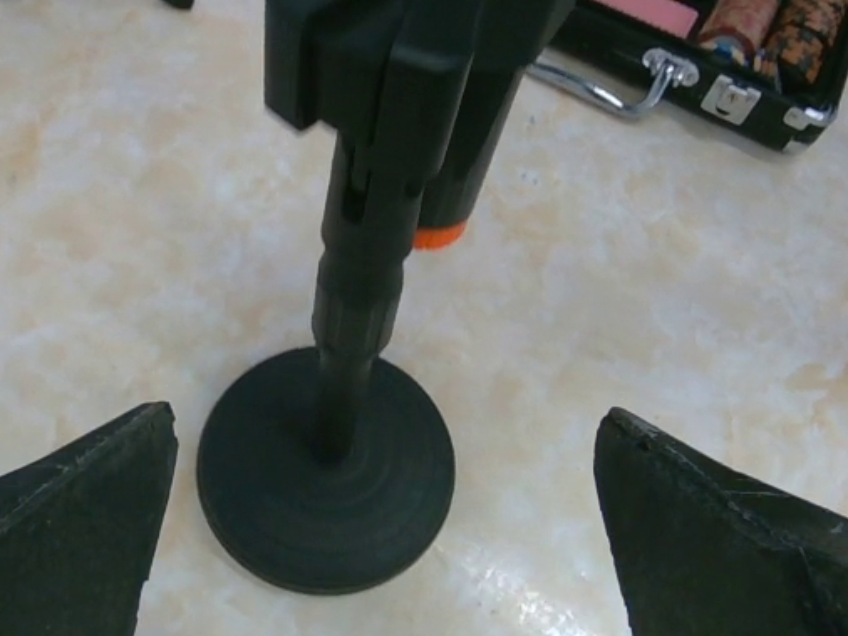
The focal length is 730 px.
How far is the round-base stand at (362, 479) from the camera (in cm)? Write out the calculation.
Actual size ≈ 10.7 cm
Edges: (200, 452), (451, 495)
Apparent size = √((451 − 200)² + (495 − 452)²) = 255 px
Distance from the camera = focal length × actual size / apparent size = 730 × 10.7 / 255 = 30.6 cm
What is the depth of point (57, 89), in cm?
41.8
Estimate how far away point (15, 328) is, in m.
0.332
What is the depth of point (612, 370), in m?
0.363
